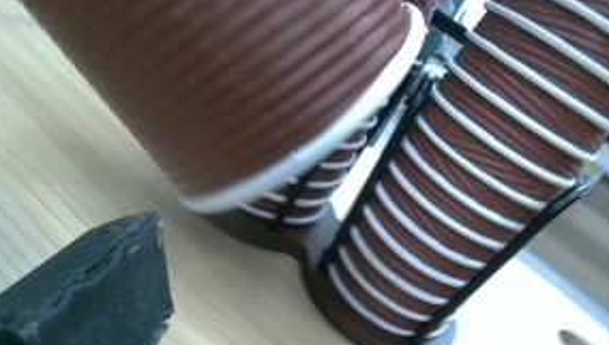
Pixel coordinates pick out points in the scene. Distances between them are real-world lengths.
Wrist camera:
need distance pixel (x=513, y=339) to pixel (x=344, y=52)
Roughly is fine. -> Best guess: 0.29 metres.
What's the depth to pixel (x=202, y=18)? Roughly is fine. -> Maybe 0.10 metres.
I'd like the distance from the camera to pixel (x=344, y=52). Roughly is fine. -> Around 0.11 metres.
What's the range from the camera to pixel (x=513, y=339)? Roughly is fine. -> The camera is 0.31 metres from pixel (x=513, y=339).
